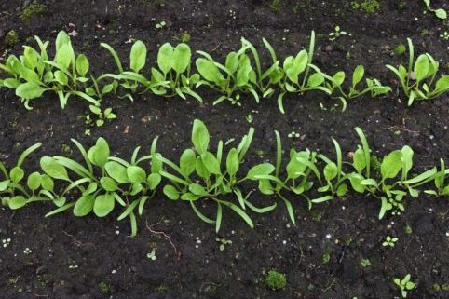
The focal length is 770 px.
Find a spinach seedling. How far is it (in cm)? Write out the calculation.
Location: (210, 177)
Edges: (184, 150), (252, 226)
Span in the image = √((252 − 184)² + (226 − 150)²) = 102 px
True span ≈ 10.0 cm
Depth = focal length × true span ÷ span in the image = 770 × 10.0 ÷ 102 = 75.5 cm
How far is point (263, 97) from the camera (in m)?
0.84
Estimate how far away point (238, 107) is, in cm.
82.8
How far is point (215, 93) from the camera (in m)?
0.84
